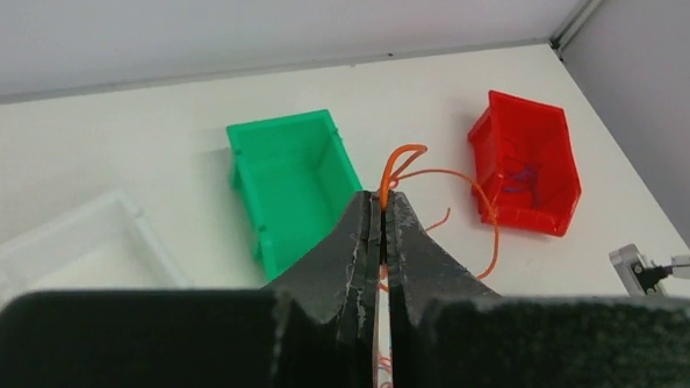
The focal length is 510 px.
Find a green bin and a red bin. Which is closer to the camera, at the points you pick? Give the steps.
Green bin: at (292, 177), depth ≈ 62.8 cm
Red bin: at (518, 135), depth ≈ 75.4 cm
Depths: 62.8 < 75.4
Closer: green bin
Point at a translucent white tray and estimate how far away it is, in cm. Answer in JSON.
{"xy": [94, 249], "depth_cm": 51.6}
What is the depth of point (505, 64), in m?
0.874
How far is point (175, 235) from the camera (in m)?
0.551
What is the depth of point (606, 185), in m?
0.780
